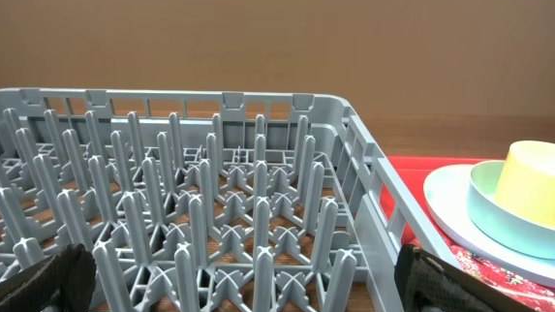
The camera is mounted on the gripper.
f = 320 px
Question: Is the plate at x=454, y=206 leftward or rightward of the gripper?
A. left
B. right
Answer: B

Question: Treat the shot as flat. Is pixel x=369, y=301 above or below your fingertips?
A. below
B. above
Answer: A

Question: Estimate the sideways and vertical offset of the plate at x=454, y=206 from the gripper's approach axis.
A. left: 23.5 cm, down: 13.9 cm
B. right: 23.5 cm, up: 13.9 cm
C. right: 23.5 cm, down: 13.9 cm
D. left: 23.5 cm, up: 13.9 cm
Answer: C

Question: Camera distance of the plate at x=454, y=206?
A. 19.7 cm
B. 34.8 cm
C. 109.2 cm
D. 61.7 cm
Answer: B

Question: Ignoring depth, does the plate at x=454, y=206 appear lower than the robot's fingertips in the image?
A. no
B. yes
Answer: A

